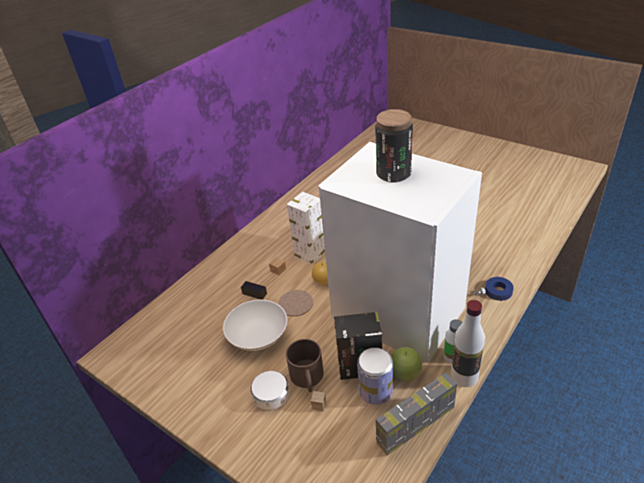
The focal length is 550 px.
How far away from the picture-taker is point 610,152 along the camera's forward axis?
1.801m

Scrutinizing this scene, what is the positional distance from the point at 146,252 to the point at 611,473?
1.540m

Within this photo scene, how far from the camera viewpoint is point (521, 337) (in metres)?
2.121

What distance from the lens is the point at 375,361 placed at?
115.0 cm

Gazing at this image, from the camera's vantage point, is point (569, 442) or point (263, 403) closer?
point (263, 403)

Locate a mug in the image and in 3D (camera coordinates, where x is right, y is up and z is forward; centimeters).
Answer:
(302, 357), at (-4.7, -27.5, 129.5)

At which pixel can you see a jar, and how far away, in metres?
(394,146), 1.071 metres

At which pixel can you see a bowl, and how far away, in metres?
[255,324], 1.399 metres

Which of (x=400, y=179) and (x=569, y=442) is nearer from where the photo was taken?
(x=400, y=179)

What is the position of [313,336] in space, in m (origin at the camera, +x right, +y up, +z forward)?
(-0.021, -0.235, 1.361)

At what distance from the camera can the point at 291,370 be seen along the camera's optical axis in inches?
48.13

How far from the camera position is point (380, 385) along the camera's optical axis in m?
1.150

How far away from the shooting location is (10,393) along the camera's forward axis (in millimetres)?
2111

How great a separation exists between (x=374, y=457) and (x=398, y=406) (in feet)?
0.387

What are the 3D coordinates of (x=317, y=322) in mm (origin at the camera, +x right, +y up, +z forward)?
(-11, -206, 1394)

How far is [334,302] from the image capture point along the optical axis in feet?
4.424

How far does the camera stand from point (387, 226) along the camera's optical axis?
1086 mm

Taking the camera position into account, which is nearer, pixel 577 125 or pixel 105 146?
pixel 105 146

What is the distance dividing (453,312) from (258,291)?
50.5 cm

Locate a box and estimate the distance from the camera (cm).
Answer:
(356,340), 116.8 cm

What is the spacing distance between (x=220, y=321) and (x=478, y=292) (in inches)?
26.42
